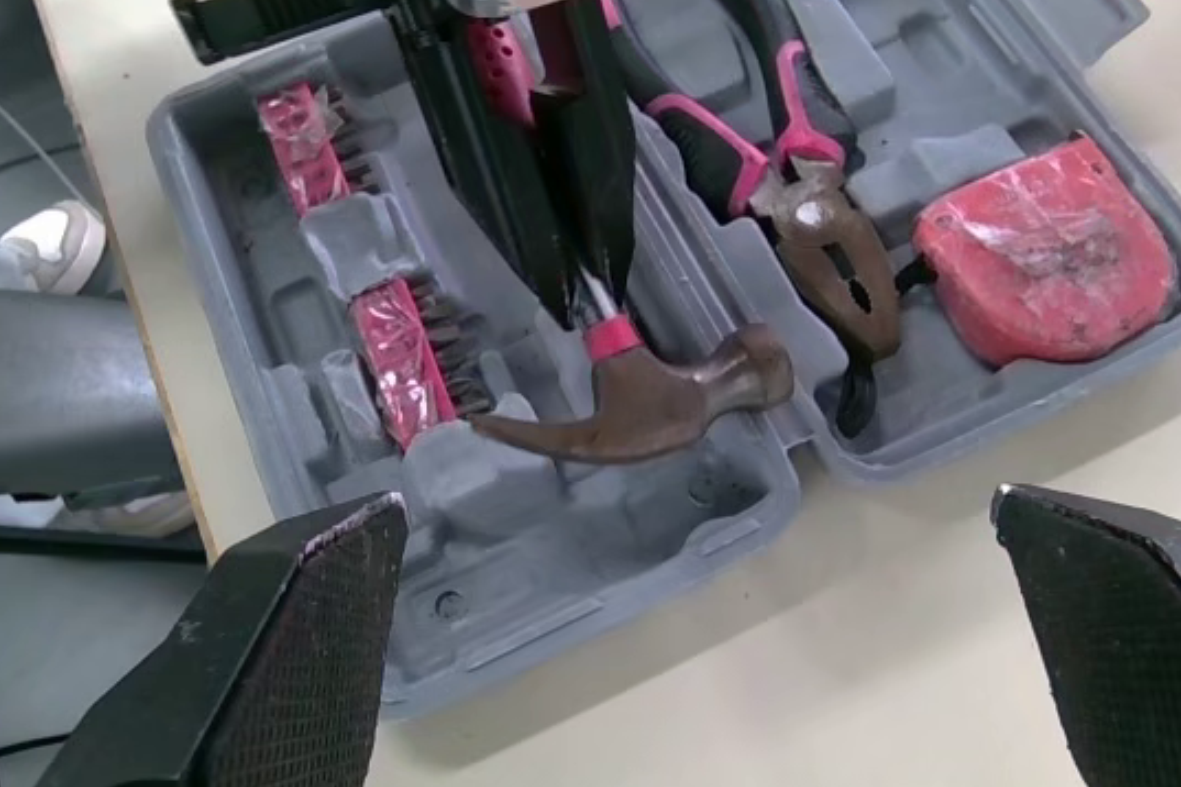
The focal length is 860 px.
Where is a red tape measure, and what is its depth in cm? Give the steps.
Position in the image: (1043, 251)
Edges: (946, 309), (1148, 217)
Span in the image = sqrt((1148 - 946)^2 + (309 - 217)^2) = 222 px
Physical span: about 5.8 cm
Distance from the camera = focal length * physical span / span in the image = 860 * 5.8 / 222 = 22.5 cm
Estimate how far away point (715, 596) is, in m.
0.215
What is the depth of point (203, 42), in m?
0.161
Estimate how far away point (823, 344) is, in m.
0.224
